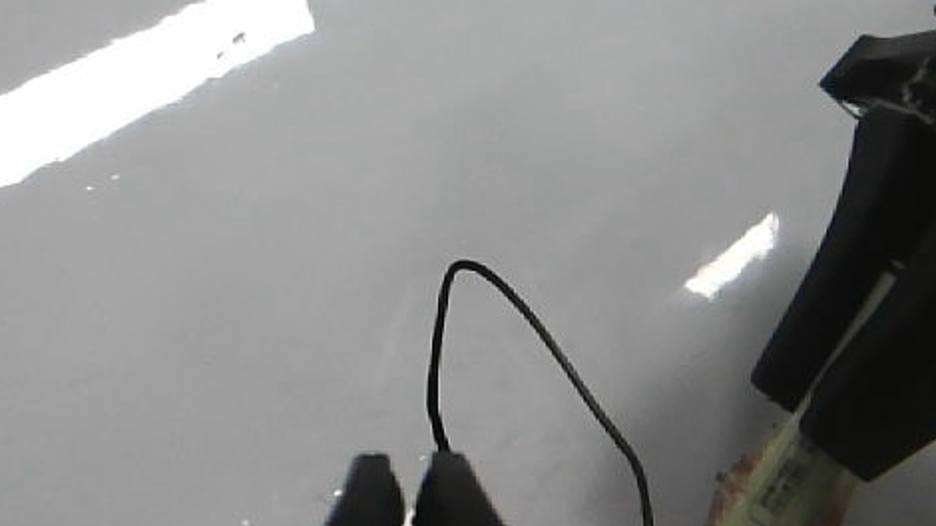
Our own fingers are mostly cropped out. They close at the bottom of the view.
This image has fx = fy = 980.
Query: Give me the side offset to the stroke at <544, 365>, measured from the fingertips.
Result: 4.1 centimetres to the right
Query: How far forward is the stroke at <544, 365>, measured from the fingertips along where the gripper points?
Result: 14.6 centimetres
